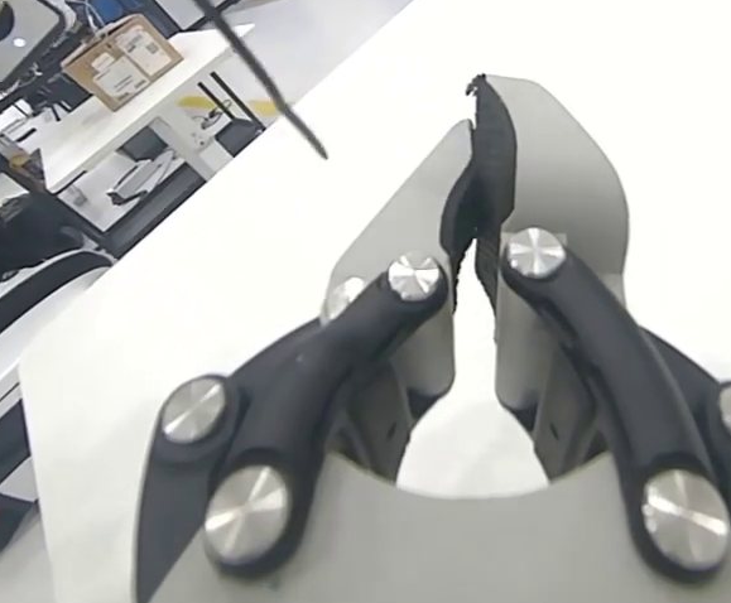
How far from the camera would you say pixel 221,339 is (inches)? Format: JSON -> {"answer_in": 15.0}
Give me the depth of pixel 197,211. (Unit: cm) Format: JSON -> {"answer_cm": 54.0}
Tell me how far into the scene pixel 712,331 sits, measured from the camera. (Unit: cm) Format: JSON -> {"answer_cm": 18.8}
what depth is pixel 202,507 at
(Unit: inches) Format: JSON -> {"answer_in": 3.0}
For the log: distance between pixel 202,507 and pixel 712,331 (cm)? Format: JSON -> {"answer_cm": 17.7}
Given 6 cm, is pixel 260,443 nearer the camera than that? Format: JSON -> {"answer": false}
